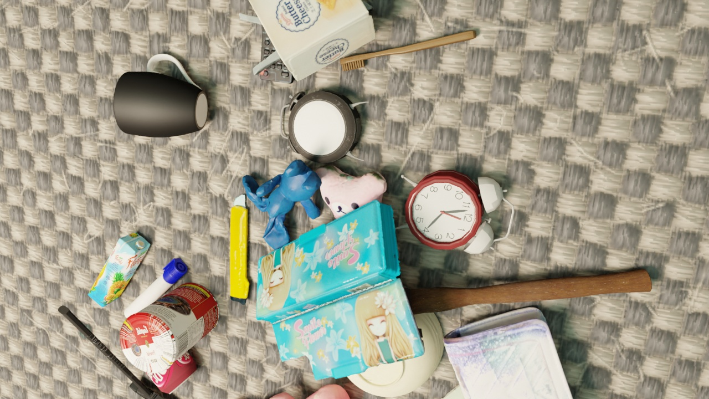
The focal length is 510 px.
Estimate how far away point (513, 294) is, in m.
0.593
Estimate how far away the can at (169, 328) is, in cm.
73.0
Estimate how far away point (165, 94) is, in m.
0.641
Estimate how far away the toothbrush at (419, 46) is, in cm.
61.1
